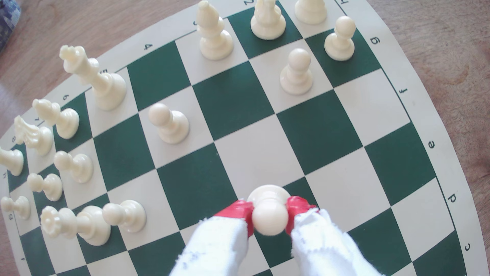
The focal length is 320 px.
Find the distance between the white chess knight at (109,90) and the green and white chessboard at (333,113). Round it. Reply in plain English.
Somewhere around 14cm.
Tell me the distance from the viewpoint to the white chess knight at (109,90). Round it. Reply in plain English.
About 17cm.
